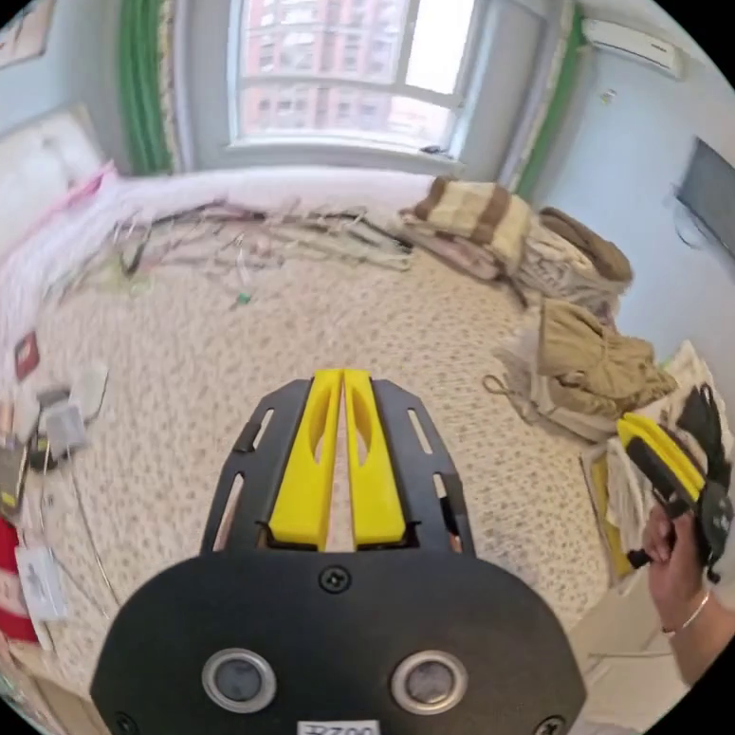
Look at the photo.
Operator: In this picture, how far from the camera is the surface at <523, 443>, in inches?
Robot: roughly 18.0 inches
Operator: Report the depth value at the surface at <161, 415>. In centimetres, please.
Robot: roughly 36.0 centimetres
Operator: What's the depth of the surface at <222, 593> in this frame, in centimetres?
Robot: roughly 3.8 centimetres
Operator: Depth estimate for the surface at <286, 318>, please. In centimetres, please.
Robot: roughly 53.8 centimetres
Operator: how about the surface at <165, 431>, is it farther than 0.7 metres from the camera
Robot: nope
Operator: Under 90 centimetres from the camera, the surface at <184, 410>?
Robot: yep
